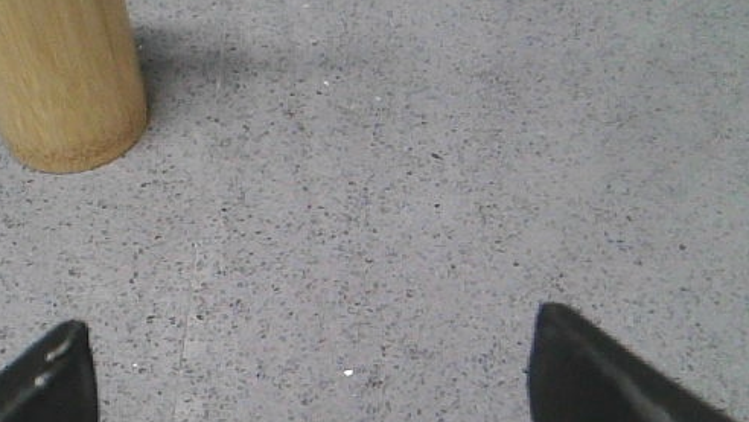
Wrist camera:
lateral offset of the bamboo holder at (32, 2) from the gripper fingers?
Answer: Left: 11.3 centimetres
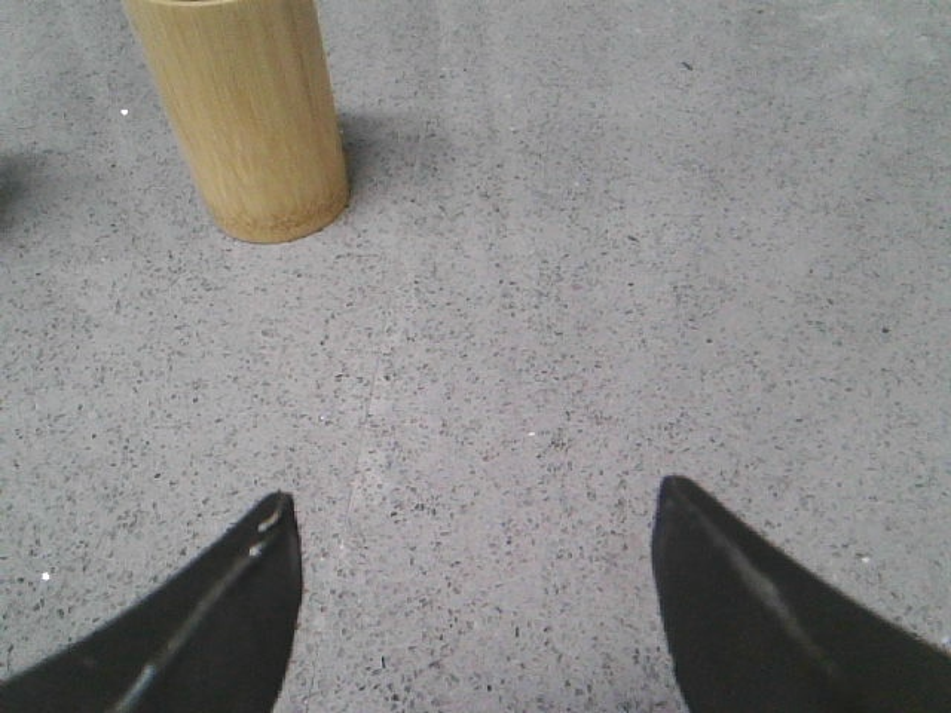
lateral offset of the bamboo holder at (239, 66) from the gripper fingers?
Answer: Left: 9.7 centimetres
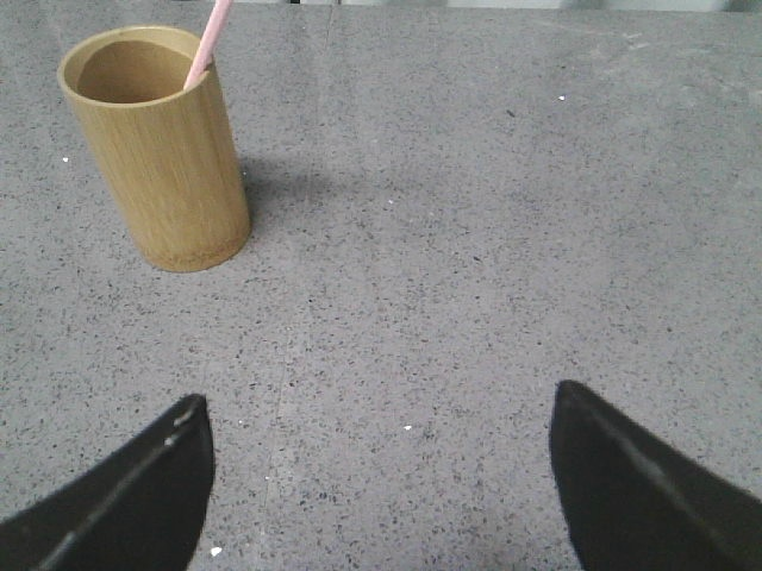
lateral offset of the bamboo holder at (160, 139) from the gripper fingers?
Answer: Left: 11.4 centimetres
